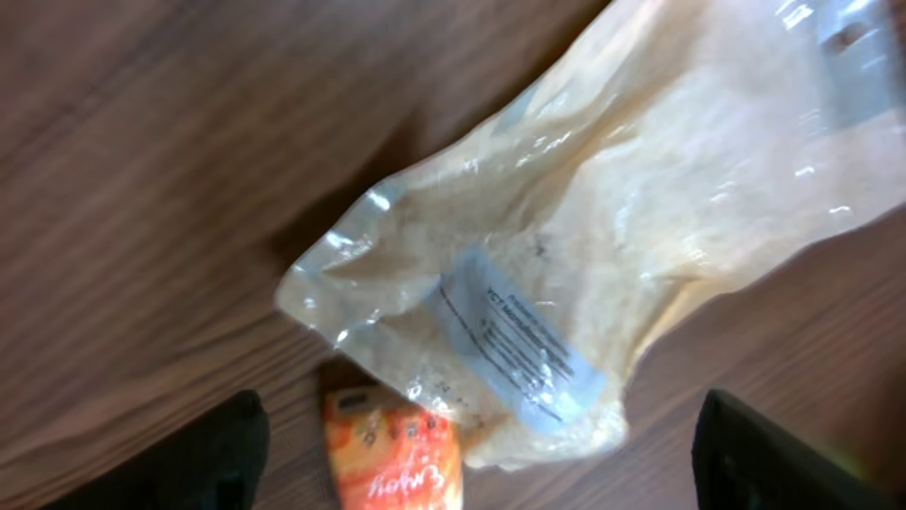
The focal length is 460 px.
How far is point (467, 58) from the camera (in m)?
0.16
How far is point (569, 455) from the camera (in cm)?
18.5
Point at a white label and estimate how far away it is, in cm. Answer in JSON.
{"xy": [545, 383], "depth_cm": 15.7}
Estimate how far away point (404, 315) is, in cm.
16.9
